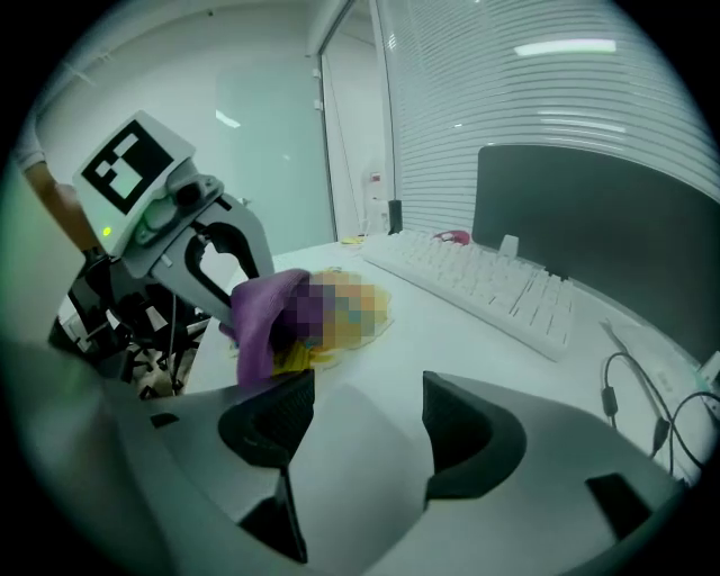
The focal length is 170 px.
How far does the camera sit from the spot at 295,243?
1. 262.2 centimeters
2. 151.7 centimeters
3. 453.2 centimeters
2.
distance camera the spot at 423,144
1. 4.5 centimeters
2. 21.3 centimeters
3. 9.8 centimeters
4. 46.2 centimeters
4.
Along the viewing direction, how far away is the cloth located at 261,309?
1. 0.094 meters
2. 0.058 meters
1.
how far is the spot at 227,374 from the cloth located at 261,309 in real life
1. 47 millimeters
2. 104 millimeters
2.
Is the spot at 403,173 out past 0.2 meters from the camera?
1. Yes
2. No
1.
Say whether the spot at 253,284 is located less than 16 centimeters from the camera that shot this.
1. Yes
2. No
1.
